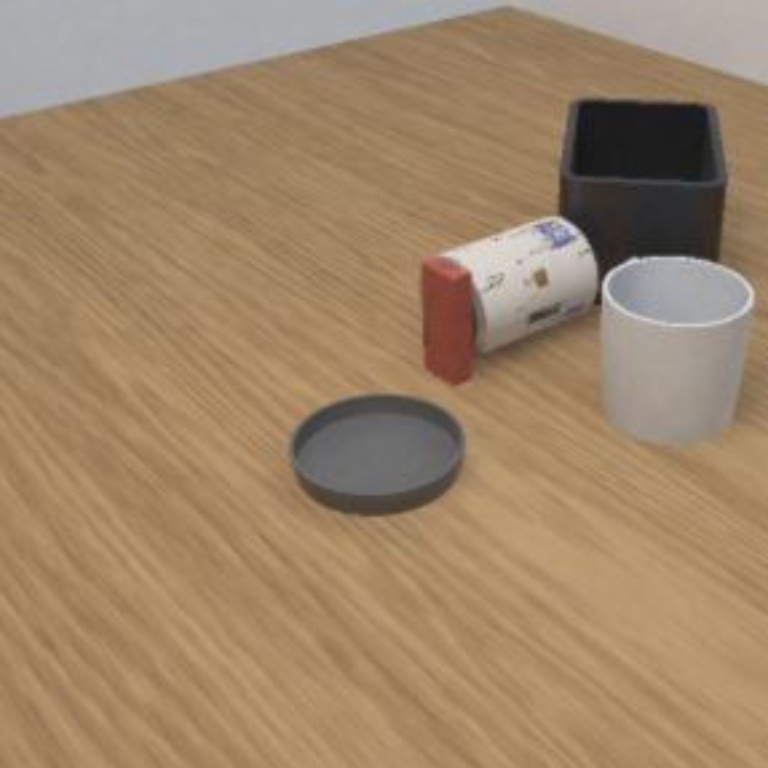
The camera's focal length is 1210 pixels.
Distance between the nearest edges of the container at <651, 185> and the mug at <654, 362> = 5.5 centimeters
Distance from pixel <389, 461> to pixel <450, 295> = 11.7 centimeters
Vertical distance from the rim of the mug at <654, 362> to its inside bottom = 8.3 centimeters
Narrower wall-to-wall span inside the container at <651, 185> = 10.6 centimeters
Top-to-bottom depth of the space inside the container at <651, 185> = 9.2 centimeters
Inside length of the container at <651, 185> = 16.5 centimeters
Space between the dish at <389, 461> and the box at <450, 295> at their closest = 4.3 centimeters
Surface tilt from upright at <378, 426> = 89 deg
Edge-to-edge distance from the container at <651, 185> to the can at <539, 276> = 0.7 centimeters
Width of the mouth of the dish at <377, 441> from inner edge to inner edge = 10.0 centimeters
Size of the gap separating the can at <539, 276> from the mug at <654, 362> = 2.6 centimeters
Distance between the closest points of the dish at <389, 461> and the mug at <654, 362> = 9.6 centimeters
